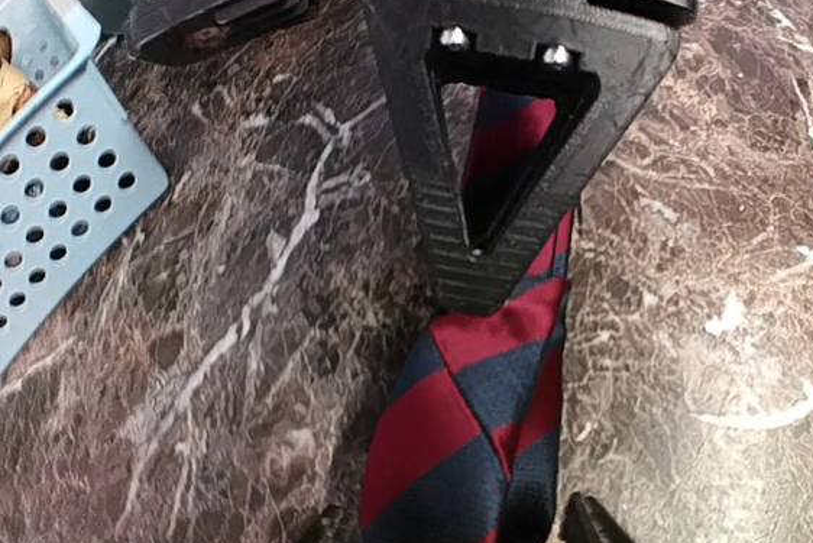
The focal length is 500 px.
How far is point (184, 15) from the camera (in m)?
0.105
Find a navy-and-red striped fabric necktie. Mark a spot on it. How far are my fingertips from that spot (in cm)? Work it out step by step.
Where the fingertips would meet: pixel (462, 524), depth ≈ 9.2 cm
Navy-and-red striped fabric necktie: pixel (457, 506), depth ≈ 9.2 cm
Ahead = object depth - fingertip depth = 9.2 - 9.2 = 0.0 cm
Right of the fingertips ≈ -0.1 cm
Down from the fingertips ≈ -0.5 cm
Straight-line distance = √(ahead² + right² + down²) = √(0.0² + (-0.1)² + (-0.5)²) = 0.5 cm
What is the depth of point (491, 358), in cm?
11.1
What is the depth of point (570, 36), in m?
0.091
